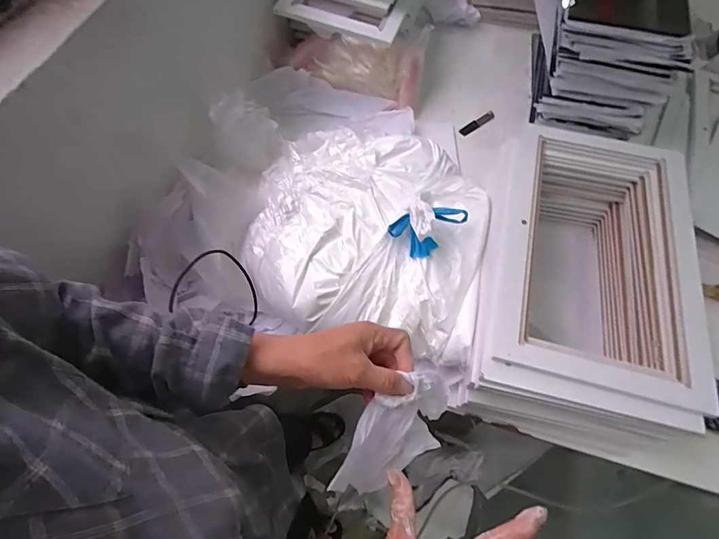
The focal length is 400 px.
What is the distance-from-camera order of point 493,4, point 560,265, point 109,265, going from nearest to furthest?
point 109,265 → point 560,265 → point 493,4

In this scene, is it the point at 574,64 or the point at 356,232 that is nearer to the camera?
the point at 356,232

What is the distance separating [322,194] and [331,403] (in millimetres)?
875

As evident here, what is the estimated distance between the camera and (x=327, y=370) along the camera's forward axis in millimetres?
381

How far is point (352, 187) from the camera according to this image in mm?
685

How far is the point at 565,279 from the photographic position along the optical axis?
767 millimetres

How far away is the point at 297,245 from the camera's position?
2.099ft

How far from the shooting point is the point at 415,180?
697 mm

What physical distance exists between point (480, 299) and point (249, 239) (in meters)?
0.37

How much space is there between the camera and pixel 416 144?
0.73m

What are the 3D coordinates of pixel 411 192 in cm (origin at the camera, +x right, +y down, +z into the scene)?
(8.7, -12.9, 67.7)

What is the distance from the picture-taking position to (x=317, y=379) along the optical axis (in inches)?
15.04

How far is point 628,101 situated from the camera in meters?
0.74

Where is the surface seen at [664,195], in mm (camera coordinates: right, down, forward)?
(477, -115, 634)

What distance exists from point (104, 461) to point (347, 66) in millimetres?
866

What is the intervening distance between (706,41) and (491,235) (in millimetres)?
892

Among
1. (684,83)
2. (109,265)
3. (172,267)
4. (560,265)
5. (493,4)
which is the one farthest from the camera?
(493,4)

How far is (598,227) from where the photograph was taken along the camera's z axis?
74.8cm

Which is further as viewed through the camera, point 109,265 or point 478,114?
point 478,114

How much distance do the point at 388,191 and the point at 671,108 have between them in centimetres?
69.8

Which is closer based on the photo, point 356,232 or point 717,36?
point 356,232

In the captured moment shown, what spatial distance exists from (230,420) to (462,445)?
1.02 meters

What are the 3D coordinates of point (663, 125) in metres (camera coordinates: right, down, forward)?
(0.658, -0.312, 0.875)
